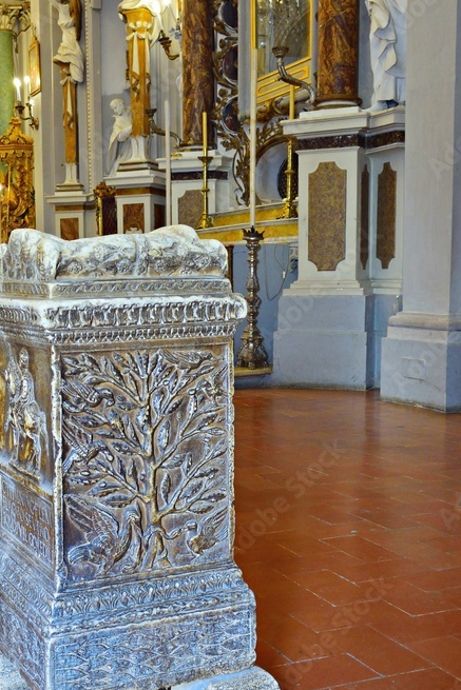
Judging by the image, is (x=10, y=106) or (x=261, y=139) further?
(x=10, y=106)

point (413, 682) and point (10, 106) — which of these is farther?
point (10, 106)

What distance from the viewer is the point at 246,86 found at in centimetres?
978

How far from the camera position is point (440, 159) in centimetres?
610

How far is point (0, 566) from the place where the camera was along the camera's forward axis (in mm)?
2112

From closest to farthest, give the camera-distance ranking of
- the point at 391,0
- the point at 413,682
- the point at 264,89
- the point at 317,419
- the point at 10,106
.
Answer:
the point at 413,682, the point at 317,419, the point at 391,0, the point at 264,89, the point at 10,106

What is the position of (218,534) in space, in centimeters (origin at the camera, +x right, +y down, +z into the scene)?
(-3, 43, 202)

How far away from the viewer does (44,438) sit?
72.9 inches

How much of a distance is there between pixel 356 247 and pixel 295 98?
2.40m

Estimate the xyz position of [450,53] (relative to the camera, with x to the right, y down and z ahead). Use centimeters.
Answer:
(149, -198, 597)

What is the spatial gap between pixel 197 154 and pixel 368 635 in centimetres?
803

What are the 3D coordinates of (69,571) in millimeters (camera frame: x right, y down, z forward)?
(-340, 477, 1847)

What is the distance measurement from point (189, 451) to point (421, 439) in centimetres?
327

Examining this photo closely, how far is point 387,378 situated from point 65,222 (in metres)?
8.05

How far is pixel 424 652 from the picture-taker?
231cm

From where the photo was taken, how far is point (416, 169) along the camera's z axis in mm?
6284

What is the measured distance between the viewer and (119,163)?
11484 millimetres

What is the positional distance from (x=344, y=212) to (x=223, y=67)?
3.63m

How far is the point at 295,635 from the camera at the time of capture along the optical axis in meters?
2.43

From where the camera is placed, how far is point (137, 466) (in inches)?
75.4

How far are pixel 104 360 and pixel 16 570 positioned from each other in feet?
1.88

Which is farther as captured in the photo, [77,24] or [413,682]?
[77,24]

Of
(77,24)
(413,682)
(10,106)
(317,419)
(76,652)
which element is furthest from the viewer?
(10,106)
